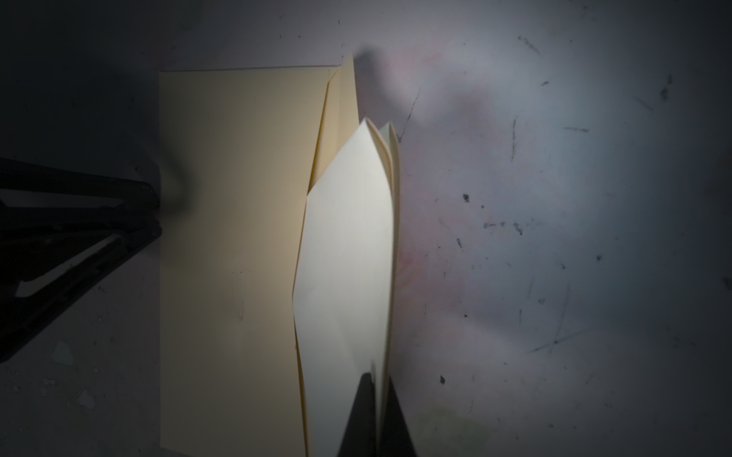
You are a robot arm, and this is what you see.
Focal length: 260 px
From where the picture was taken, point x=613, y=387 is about 12 centimetres away.
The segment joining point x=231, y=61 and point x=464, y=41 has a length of 12 centimetres.
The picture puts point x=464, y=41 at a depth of 12 centimetres.
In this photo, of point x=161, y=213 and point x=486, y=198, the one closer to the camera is point x=486, y=198.
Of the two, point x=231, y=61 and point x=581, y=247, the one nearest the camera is point x=581, y=247.
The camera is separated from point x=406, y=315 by 13 centimetres.
